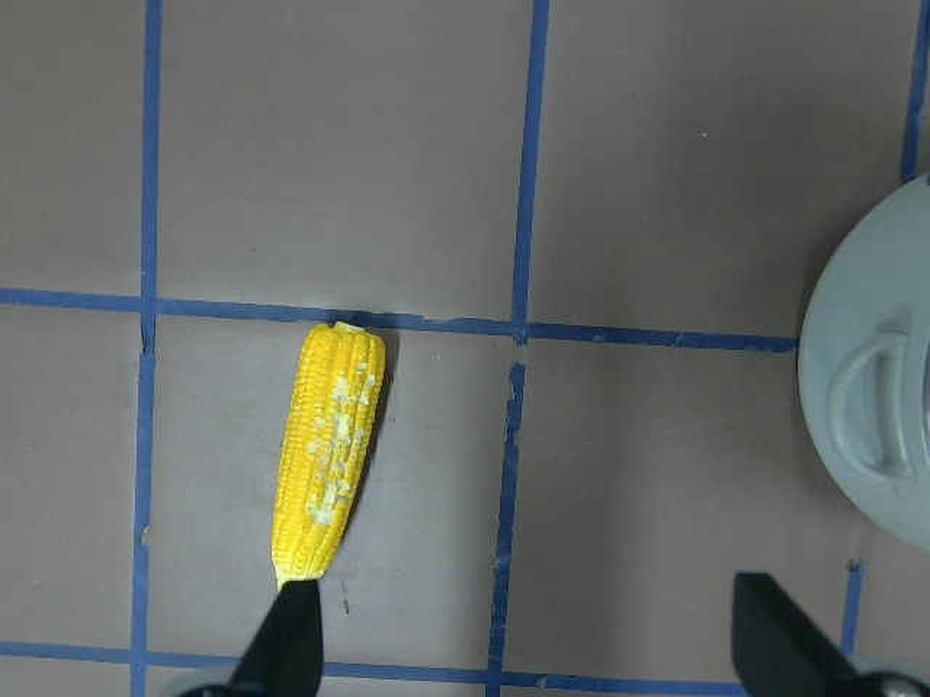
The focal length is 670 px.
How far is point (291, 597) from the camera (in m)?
0.135
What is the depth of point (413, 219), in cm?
42.9
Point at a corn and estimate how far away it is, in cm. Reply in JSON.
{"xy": [340, 369], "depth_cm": 39.2}
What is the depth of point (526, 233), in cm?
43.0
